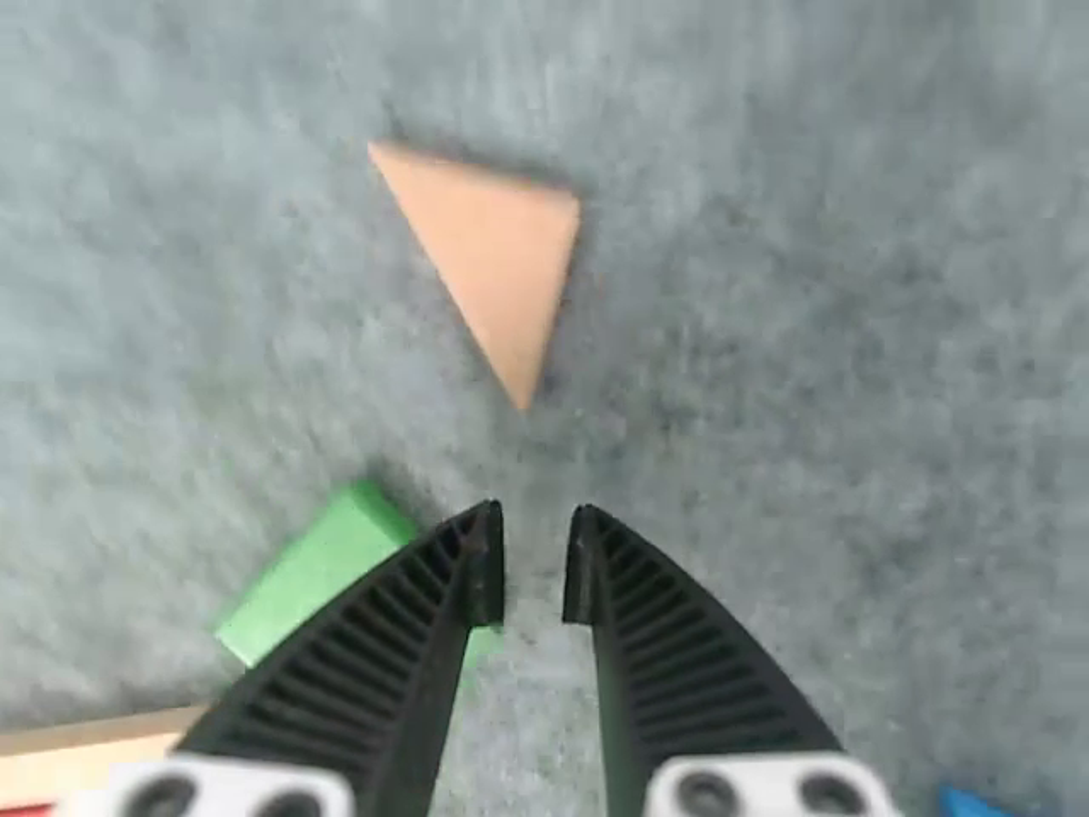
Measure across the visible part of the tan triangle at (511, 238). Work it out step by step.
True size: about 2.6 cm
Endpoints: (441, 279), (579, 199)
Size in pixels = sqrt((579 - 441)^2 + (279 - 199)^2) = 160 px
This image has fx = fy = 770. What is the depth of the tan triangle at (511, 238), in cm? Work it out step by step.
Distance = focal length * true size / size in pixels = 770 * 2.6 / 160 = 12.5 cm
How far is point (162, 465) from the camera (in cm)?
13.9
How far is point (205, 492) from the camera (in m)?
0.14
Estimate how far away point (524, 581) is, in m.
0.14
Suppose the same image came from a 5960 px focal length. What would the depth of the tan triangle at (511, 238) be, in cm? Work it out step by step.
Distance = focal length * true size / size in pixels = 5960 * 2.6 / 160 = 96.8 cm
